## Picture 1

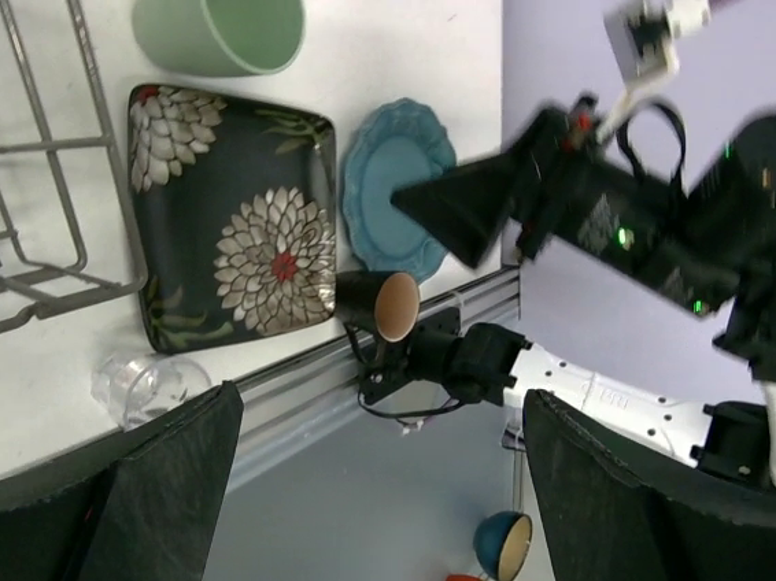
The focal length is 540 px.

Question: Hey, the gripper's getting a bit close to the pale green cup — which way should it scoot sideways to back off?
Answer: right

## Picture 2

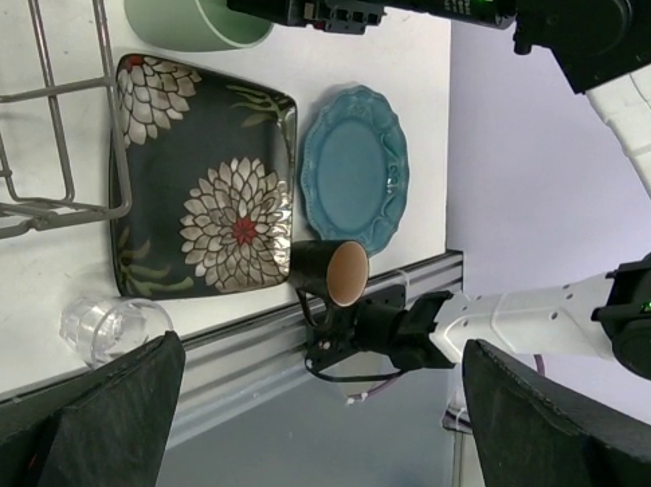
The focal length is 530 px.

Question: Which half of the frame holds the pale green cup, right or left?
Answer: left

